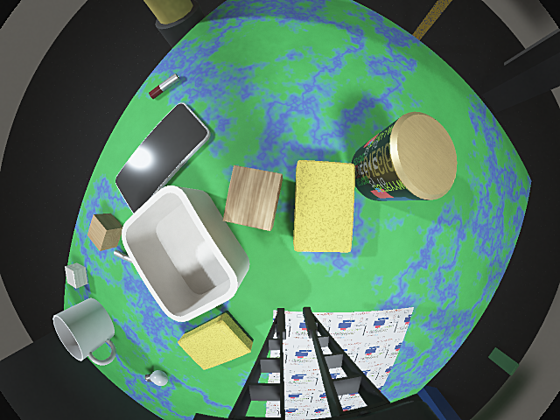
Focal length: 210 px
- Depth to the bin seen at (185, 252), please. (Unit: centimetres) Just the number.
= 24.7
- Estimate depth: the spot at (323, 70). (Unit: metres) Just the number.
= 0.237
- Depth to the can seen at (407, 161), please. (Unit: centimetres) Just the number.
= 13.0
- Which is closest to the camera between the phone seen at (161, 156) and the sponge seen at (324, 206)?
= sponge
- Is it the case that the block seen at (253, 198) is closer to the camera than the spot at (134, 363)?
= yes
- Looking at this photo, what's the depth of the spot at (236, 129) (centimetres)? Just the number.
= 24.3
